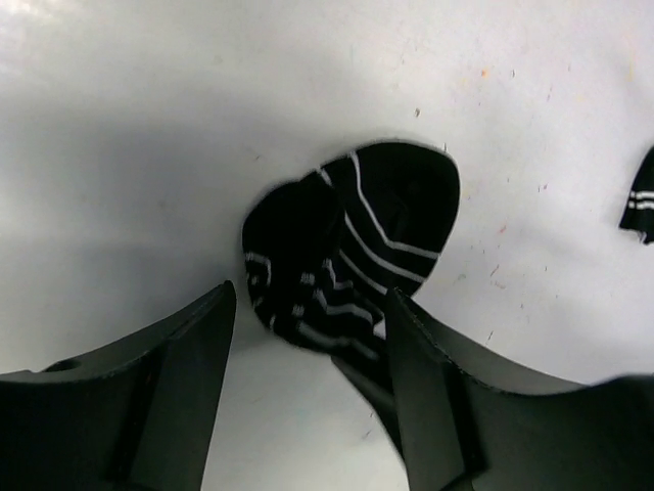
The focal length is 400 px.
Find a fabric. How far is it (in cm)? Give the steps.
Pixel: (355, 230)
Edges: (284, 339), (398, 142)
Span in the image = √((398 - 284)² + (339 - 142)²) = 228 px
Actual span ≈ 9.4 cm
Distance from the camera = focal length · actual span / span in the image = 400 · 9.4 / 228 = 16.5 cm
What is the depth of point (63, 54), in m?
0.104
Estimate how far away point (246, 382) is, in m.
0.174
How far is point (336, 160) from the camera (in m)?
0.159
